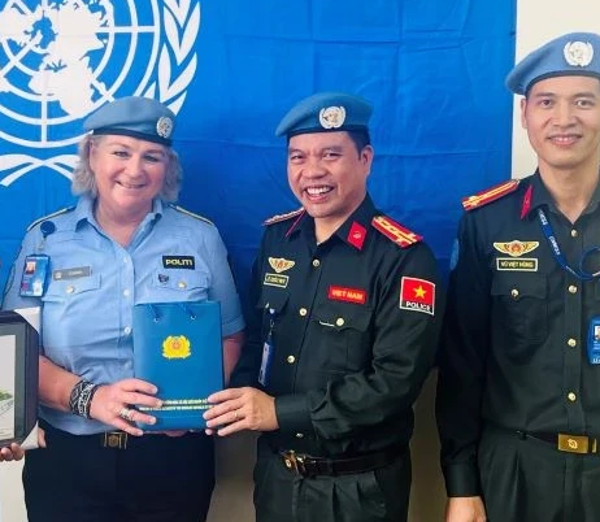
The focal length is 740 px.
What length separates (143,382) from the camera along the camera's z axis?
1658 millimetres

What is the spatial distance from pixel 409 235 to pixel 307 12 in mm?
760

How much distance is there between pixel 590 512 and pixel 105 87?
1662mm

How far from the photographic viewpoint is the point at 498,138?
6.94 ft

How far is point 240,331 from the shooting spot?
1.95m

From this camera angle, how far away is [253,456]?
7.43 feet

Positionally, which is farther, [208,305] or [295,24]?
[295,24]

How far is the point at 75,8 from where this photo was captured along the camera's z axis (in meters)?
2.07

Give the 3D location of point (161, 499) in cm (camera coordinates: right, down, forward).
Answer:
(-34, 59, 184)

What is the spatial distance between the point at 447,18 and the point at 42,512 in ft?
5.59

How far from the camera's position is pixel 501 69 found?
2085 millimetres

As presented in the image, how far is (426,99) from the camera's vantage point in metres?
2.11

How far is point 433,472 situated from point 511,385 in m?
0.62

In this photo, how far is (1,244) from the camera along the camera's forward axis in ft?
7.15

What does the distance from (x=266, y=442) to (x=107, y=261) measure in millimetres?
604

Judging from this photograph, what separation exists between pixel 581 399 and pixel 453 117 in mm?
842

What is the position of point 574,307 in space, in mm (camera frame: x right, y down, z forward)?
(622, 102, 1719)

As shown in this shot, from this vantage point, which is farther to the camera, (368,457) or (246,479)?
(246,479)

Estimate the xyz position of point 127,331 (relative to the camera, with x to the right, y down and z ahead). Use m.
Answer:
(-0.42, 0.17, 1.80)

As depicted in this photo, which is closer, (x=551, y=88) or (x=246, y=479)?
(x=551, y=88)

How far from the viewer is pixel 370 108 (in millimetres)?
1771
